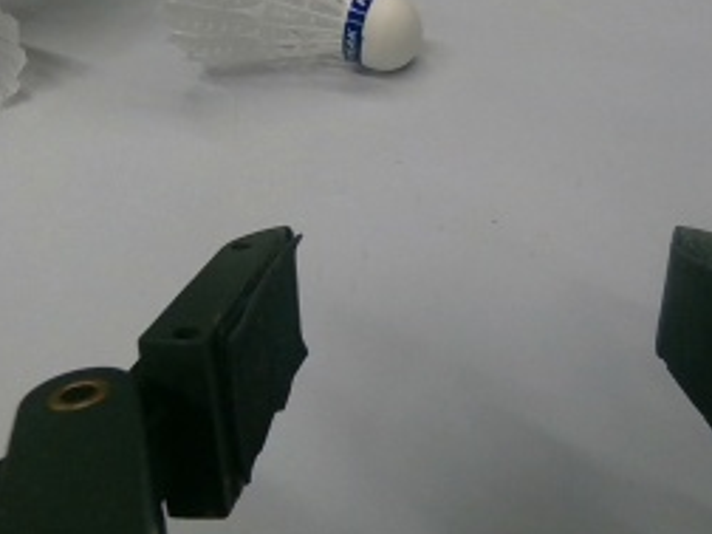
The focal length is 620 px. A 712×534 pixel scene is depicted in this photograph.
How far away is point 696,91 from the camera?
0.585 ft

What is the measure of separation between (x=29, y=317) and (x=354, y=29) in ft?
0.415

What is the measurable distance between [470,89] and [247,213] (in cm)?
8.3

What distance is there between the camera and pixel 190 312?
76 millimetres

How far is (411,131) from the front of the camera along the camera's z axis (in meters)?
0.192

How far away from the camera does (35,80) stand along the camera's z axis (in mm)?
256

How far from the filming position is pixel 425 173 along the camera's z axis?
0.179 meters

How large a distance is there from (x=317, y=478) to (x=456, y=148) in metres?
0.103

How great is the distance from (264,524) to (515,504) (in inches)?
1.95

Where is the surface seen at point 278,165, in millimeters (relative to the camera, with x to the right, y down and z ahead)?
(-23, -32, 194)

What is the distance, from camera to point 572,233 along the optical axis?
6.06 inches

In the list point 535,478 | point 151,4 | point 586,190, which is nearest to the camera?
point 535,478

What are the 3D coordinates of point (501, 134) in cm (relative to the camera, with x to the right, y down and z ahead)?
(4.5, -4.1, 18.3)

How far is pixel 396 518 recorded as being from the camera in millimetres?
120

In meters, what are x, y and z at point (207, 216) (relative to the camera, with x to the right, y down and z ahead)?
(-0.042, -0.015, 0.185)

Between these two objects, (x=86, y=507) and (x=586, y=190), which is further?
(x=586, y=190)

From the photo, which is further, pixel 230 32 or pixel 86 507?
pixel 230 32

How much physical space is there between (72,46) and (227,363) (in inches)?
9.65

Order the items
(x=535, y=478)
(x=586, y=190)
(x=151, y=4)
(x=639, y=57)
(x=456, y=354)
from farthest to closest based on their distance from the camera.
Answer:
(x=151, y=4)
(x=639, y=57)
(x=586, y=190)
(x=456, y=354)
(x=535, y=478)

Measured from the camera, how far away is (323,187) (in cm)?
18.3

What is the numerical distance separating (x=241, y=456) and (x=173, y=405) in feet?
0.034

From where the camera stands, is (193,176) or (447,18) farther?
(447,18)

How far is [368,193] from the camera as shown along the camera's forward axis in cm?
17.8
